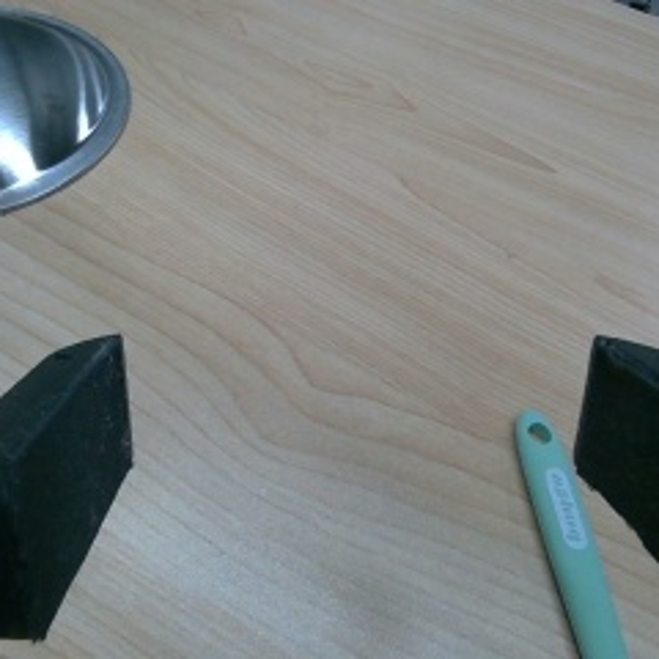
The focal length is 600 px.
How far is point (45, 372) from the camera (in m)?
0.084
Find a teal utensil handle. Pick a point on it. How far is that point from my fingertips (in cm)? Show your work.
Where the fingertips would meet: at (348, 364), depth ≈ 11.2 cm
Teal utensil handle: at (556, 492), depth ≈ 17.7 cm
Ahead = object depth - fingertip depth = 17.7 - 11.2 = 6.5 cm
Right of the fingertips ≈ 6.7 cm
Down from the fingertips ≈ 4.2 cm
Distance = sqrt(ahead^2 + right^2 + down^2) = sqrt(6.5^2 + 6.7^2 + 4.2^2) = 10.2 cm
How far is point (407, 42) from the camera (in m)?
0.322
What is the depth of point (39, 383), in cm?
8.1
